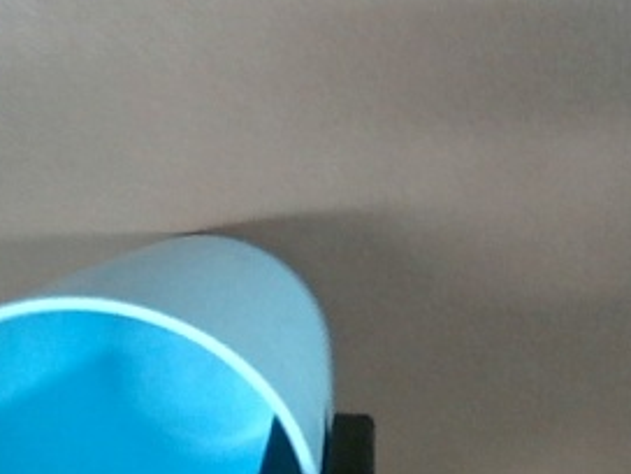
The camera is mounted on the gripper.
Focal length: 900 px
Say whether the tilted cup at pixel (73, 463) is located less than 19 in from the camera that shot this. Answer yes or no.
yes
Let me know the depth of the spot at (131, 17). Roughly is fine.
Close to 8 in.
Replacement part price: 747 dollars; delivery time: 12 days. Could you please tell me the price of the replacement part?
The replacement part costs 747 dollars.
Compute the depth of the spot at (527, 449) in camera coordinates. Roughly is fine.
About 9 in from the camera.
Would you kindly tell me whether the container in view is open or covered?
The container is open, with no lid over its mouth.
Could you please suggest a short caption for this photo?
Blue cup on a plain surface
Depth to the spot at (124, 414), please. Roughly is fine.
9 in, roughly.
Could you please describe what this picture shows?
A close-up view shows part of a light blue, cup-like container with a bright blue interior against a plain greyish-brown surface, with dark gripper tips at the bottom edge.
